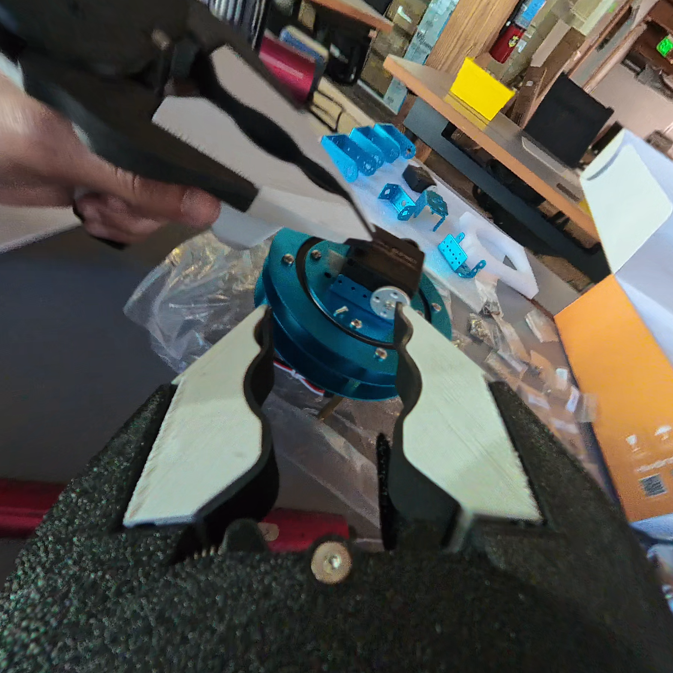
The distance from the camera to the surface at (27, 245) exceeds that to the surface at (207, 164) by 8.2 centimetres.
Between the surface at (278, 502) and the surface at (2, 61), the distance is 20.2 centimetres.
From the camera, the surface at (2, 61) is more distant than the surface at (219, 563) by 5.8 centimetres.
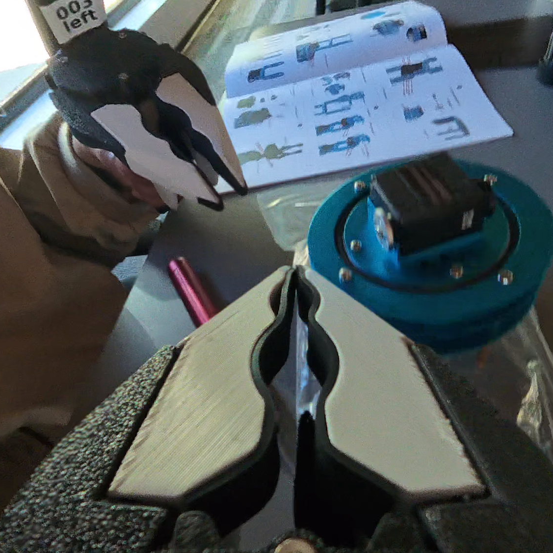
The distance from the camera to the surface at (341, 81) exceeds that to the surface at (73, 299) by 9.7 centimetres.
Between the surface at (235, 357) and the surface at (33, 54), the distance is 278.2 centimetres.
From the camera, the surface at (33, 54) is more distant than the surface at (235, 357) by 219.1 centimetres.
